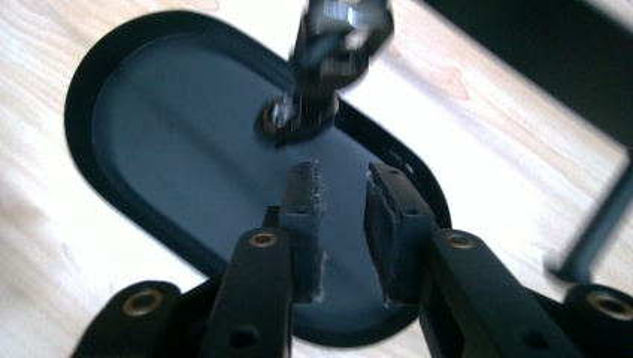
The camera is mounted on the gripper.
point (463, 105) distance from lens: 27 centimeters
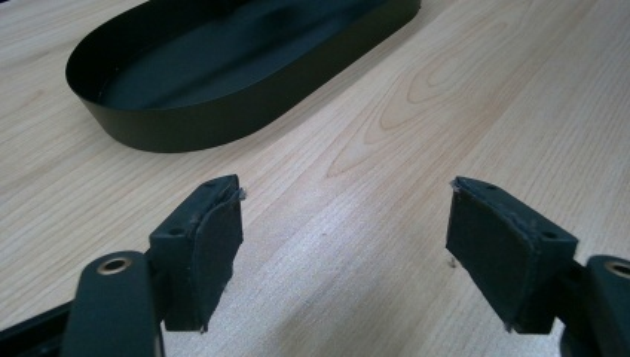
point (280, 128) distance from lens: 19 centimeters
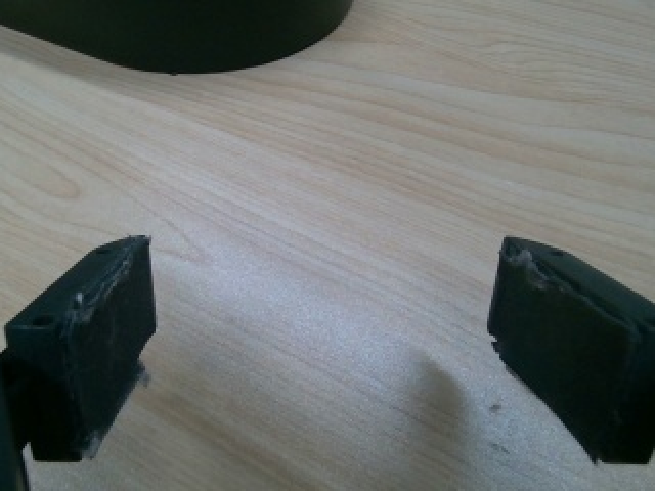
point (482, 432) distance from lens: 11 centimeters
